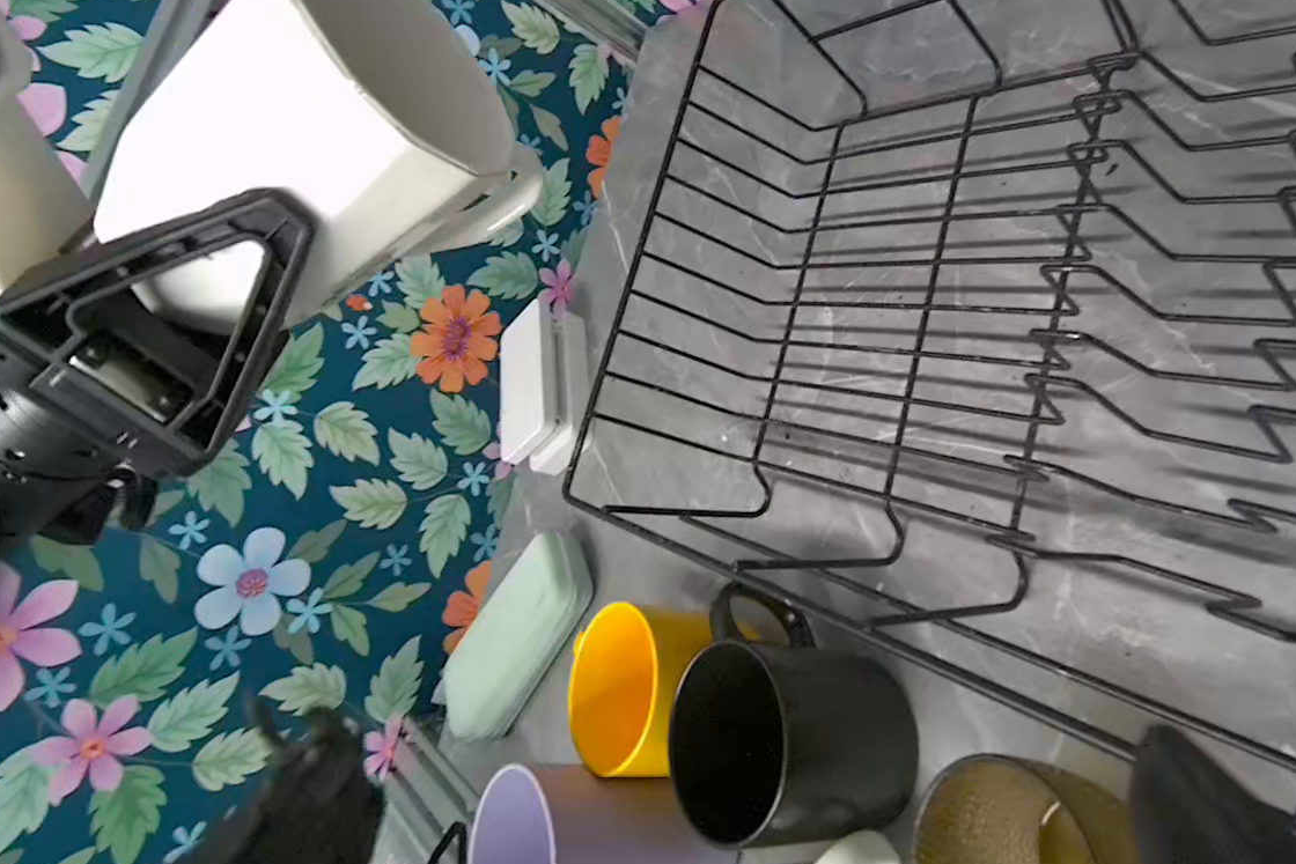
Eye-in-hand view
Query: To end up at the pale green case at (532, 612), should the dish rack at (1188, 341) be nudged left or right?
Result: Left
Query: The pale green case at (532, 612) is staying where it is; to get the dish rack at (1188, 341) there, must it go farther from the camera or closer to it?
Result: Farther
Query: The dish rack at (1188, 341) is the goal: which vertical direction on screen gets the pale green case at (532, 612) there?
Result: Up
